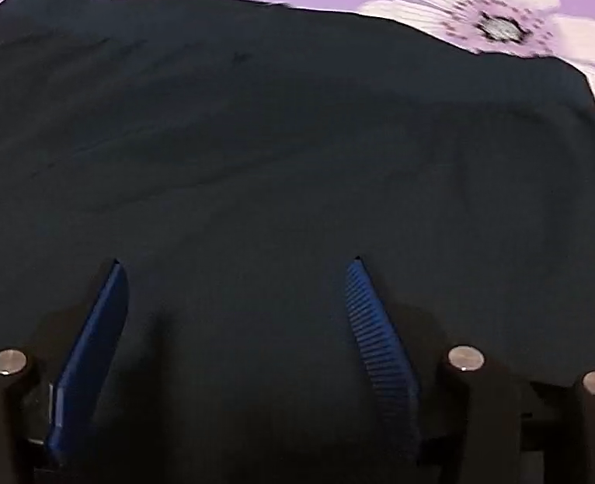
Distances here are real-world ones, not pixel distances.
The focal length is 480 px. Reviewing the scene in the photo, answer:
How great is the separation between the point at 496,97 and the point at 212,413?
8.61 inches

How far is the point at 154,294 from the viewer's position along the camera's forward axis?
0.183 metres

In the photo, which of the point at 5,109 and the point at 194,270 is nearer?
the point at 194,270

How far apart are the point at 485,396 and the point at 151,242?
15.8cm

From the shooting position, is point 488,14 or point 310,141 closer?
point 310,141

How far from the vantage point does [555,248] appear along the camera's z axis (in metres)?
0.193

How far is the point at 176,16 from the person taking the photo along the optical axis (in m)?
0.288

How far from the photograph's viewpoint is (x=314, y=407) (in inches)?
6.29

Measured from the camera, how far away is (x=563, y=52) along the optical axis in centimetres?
32.7

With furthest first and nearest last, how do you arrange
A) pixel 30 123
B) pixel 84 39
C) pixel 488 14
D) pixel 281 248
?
pixel 488 14, pixel 84 39, pixel 30 123, pixel 281 248

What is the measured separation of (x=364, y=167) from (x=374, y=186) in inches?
0.44

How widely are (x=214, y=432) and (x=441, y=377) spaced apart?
0.098 m

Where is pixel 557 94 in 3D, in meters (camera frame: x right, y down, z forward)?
(0.159, -0.080, 0.248)

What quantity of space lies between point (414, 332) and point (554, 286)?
12.7cm

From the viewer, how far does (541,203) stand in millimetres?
206

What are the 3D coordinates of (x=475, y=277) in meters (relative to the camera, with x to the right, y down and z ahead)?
(0.074, 0.017, 0.191)

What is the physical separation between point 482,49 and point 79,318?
339mm

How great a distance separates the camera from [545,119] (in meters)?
0.235

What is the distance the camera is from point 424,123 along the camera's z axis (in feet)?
0.778

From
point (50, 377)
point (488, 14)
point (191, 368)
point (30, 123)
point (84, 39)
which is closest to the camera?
point (50, 377)

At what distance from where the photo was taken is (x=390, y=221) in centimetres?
20.7

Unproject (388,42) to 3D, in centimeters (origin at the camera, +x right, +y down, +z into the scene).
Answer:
(5.9, -12.1, 27.6)

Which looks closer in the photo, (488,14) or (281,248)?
(281,248)
